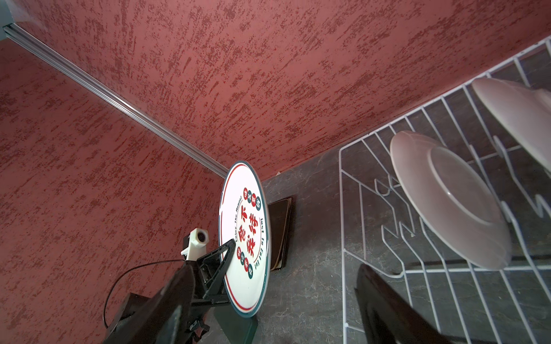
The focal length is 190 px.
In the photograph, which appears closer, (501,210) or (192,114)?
(501,210)

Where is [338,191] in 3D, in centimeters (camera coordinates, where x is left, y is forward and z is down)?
(-17.2, 50.3, 6.0)

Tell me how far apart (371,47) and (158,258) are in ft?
2.798

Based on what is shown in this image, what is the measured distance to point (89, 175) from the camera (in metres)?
0.626

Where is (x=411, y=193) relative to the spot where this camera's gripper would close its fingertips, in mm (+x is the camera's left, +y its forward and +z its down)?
(-152, 114, -23)

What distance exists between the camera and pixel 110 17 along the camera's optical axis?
494mm

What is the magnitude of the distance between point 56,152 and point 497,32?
1.111 m

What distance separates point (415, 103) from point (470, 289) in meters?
0.382

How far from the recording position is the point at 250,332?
46.6cm

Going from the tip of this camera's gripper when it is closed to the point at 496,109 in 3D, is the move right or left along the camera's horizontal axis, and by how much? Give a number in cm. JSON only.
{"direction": "right", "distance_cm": 19.1}

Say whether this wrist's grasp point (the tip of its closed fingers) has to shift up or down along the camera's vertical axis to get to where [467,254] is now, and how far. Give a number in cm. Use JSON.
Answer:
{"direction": "down", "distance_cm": 3.2}

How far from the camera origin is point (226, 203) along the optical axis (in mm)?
358

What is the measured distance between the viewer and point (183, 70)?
22.12 inches

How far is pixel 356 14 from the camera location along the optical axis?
0.371 meters

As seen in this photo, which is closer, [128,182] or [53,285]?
[53,285]

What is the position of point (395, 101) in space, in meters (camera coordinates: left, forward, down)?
(-0.308, 0.483, -0.155)

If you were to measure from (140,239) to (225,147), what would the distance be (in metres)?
0.427

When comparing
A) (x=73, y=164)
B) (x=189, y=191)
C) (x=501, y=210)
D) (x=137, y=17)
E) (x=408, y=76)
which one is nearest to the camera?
(x=501, y=210)

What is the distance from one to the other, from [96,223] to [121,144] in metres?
0.265

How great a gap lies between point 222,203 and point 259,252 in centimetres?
13.9

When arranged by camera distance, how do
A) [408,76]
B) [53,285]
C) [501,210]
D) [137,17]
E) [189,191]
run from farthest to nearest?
[189,191] > [53,285] > [137,17] > [408,76] > [501,210]

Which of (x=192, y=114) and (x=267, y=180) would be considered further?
(x=267, y=180)

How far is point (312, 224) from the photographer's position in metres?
0.513

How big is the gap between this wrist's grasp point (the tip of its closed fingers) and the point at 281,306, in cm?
44.6

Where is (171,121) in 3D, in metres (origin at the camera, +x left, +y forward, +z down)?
(0.398, 0.762, -0.169)

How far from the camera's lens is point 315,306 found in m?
0.394

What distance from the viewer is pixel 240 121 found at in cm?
66.7
